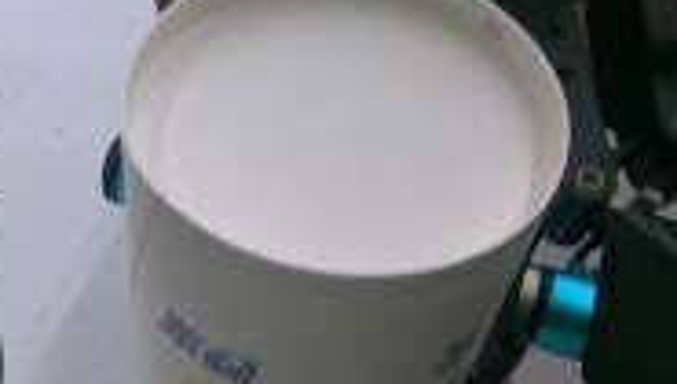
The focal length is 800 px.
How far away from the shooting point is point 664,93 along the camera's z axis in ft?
0.55

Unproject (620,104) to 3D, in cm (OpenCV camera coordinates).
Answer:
(5.7, -1.8, 17.5)

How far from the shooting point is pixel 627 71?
0.17 m

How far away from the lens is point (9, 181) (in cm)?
29.6

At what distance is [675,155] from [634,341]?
0.08m

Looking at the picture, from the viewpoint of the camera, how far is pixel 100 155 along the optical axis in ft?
1.05

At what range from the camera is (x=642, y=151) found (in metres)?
0.17

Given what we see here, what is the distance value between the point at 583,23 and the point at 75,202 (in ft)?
0.64

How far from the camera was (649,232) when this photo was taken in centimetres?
9.8

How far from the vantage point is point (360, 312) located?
84mm

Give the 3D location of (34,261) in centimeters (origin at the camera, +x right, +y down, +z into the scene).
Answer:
(-10.6, 2.4, 26.5)

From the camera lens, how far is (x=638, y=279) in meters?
0.10

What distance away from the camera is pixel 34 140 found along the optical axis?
0.32 metres

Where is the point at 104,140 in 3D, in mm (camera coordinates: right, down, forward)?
(-100, -22, 331)

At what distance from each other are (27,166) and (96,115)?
0.05m
